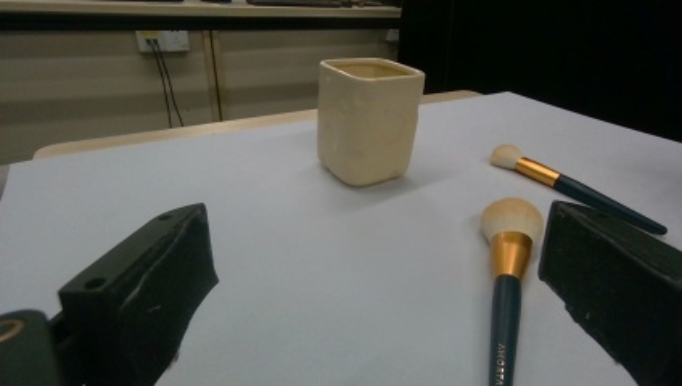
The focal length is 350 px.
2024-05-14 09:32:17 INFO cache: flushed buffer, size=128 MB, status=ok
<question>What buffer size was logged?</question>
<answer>The logged buffer size was 128 MB.</answer>
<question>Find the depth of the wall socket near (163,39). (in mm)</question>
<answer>1254</answer>
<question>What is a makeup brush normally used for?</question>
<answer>It is used to apply or blend makeup such as powder on the face.</answer>
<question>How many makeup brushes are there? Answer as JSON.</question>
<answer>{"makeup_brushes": 2}</answer>
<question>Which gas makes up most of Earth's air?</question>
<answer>Nitrogen</answer>
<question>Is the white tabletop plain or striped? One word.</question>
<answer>Plain</answer>
